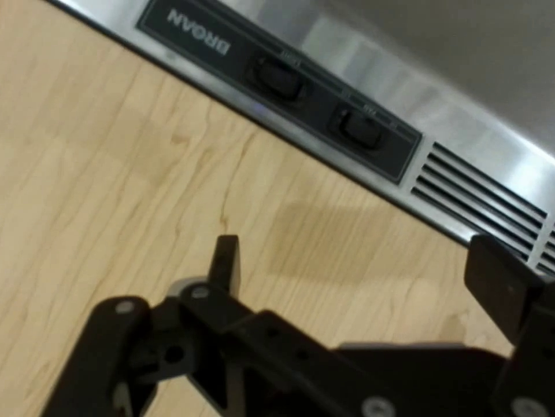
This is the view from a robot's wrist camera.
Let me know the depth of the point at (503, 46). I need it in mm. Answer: 188 mm.
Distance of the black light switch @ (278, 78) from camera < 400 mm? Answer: Yes.
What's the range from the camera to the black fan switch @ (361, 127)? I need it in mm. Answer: It's 206 mm away.
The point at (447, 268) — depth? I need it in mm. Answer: It's about 225 mm away.
